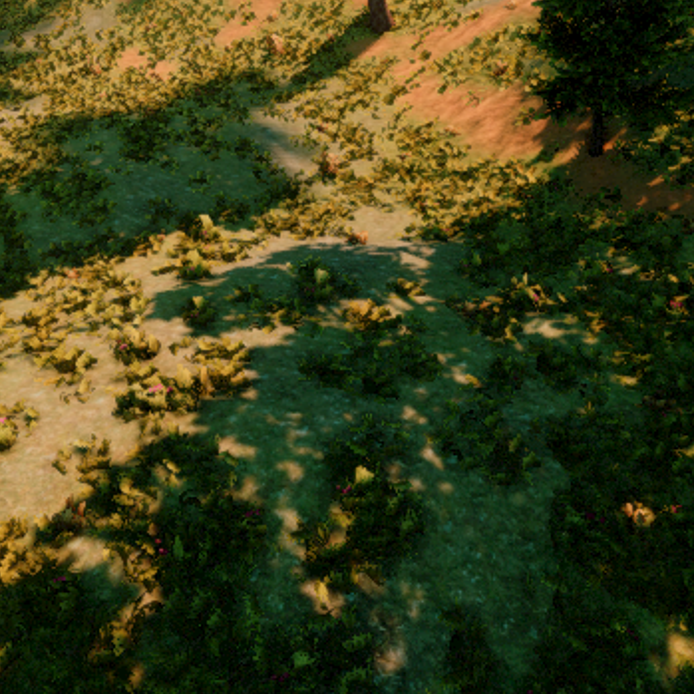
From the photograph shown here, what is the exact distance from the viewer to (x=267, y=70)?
72.9 ft

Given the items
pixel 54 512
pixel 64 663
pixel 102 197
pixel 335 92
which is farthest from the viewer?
pixel 335 92

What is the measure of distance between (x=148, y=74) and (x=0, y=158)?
339 inches

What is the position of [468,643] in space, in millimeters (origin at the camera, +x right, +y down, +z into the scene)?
(1249, 3071, 7485)

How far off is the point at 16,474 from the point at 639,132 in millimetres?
14474

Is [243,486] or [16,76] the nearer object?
[243,486]

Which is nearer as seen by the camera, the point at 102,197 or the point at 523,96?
the point at 102,197

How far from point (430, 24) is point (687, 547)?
64.8ft

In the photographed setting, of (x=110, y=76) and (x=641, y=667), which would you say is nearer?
(x=641, y=667)

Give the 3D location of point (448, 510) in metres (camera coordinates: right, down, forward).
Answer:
(1.17, 1.87, 8.13)

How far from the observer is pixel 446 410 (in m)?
9.36

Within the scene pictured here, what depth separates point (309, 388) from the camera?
9434mm

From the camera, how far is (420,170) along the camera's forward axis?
683 inches

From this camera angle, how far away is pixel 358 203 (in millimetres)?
16365

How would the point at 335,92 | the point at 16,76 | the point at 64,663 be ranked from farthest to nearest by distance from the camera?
the point at 16,76
the point at 335,92
the point at 64,663

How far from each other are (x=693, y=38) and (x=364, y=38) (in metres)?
11.9

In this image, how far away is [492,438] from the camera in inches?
356

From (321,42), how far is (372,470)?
20.0 meters

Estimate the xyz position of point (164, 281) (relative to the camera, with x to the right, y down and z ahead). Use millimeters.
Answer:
(-3707, -1368, 12499)

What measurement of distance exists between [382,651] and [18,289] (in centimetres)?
976

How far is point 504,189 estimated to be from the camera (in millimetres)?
15457

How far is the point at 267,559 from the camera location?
7.16 metres

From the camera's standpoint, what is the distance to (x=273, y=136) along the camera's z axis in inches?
733
